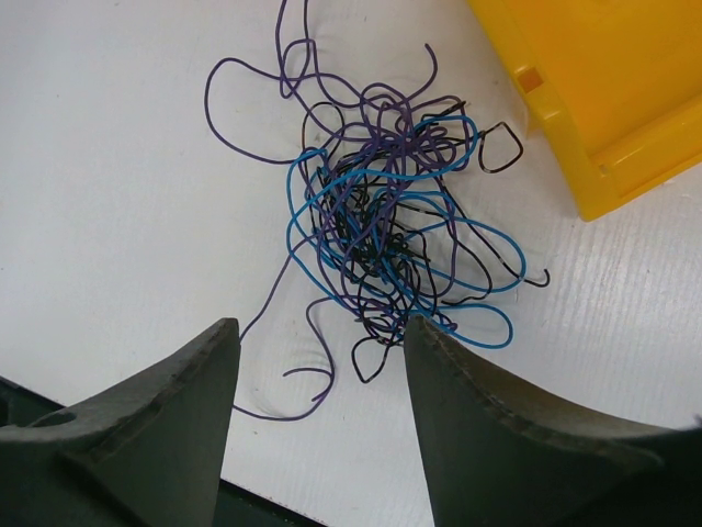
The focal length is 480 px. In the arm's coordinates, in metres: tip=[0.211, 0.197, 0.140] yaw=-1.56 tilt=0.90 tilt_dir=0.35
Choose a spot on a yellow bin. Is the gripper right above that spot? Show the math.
Yellow bin: at (652, 77)
Spot straight below the gripper: (407, 291)
Error right in the picture ~ 0.113 m
Error up in the picture ~ 0.102 m
Picture right, in the arm's axes = (cos(yaw), sin(yaw)) = (cos(-1.56), sin(-1.56)) = (0.011, -1.000)
Picture up, in the arm's axes = (-sin(yaw), cos(yaw)) = (1.000, 0.011)
Move = error right * picture right + error up * picture up = 0.113 * (0.011, -1.000) + 0.102 * (1.000, 0.011) = (0.103, -0.112) m
Goal = tip + move = (0.211, 0.197) + (0.103, -0.112) = (0.314, 0.085) m
Length of the move = sqrt(0.103**2 + (-0.112)**2) = 0.152 m
Lined up (within 0.02 m)? 0.152 >= 0.02, so no
